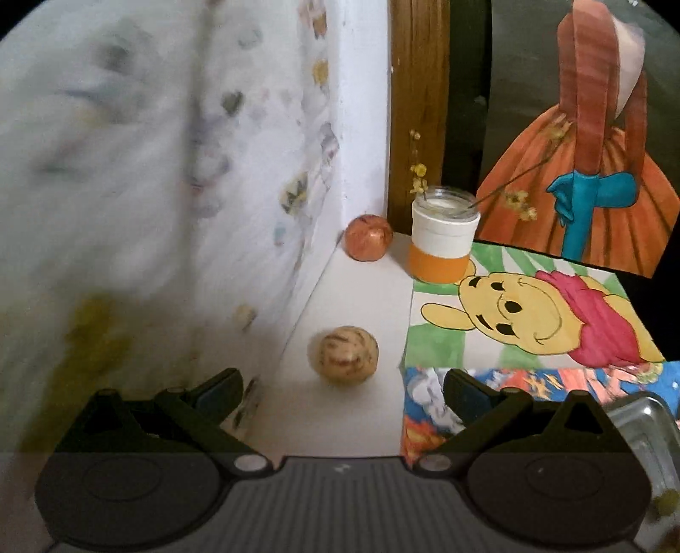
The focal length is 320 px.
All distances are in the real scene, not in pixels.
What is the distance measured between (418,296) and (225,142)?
0.29 m

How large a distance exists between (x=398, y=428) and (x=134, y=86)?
0.871 feet

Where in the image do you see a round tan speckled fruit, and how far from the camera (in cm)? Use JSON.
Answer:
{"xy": [349, 355], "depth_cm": 25.0}

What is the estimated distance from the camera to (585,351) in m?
0.28

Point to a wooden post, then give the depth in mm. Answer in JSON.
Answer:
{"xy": [419, 106], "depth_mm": 354}

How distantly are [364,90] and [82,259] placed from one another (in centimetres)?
40.9

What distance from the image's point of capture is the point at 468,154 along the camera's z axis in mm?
564

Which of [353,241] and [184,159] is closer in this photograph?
[184,159]

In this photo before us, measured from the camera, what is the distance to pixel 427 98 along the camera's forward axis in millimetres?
344

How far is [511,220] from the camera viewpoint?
0.62 metres

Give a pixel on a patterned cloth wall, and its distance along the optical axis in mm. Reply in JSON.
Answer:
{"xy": [148, 191], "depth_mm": 82}

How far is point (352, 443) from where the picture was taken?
22.6cm

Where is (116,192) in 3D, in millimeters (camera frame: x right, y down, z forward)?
(-63, -28, 69)

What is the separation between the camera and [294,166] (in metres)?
0.19

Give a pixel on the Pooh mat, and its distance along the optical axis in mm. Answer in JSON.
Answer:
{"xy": [527, 314], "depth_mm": 341}

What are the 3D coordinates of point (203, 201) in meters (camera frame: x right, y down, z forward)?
(-0.063, -0.041, 0.129)

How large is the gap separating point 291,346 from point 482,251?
0.32 meters

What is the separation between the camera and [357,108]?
376 millimetres

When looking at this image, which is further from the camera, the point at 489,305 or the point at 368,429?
the point at 489,305

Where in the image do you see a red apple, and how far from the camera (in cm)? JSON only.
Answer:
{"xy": [368, 236], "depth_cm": 39.8}

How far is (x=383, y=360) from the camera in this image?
29.5cm

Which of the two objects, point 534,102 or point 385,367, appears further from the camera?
point 534,102

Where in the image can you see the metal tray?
[646,430]
